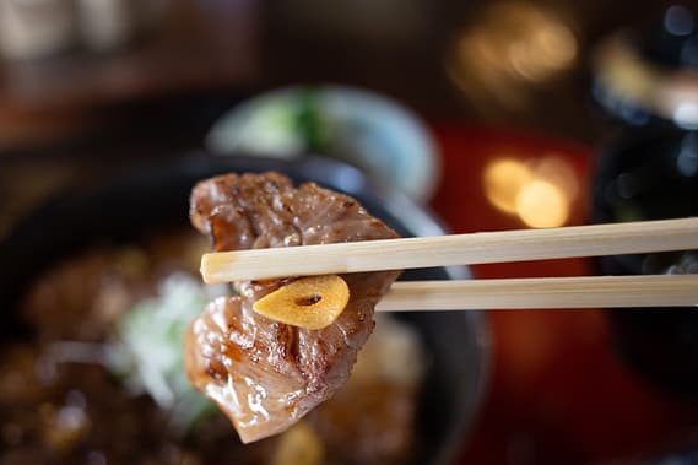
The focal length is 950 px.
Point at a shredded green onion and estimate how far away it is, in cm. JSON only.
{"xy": [163, 349], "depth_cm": 28.9}
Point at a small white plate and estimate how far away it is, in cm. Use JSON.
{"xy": [336, 134], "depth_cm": 40.5}
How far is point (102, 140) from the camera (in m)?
0.42
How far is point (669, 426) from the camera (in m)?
0.29
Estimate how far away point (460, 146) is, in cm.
38.0
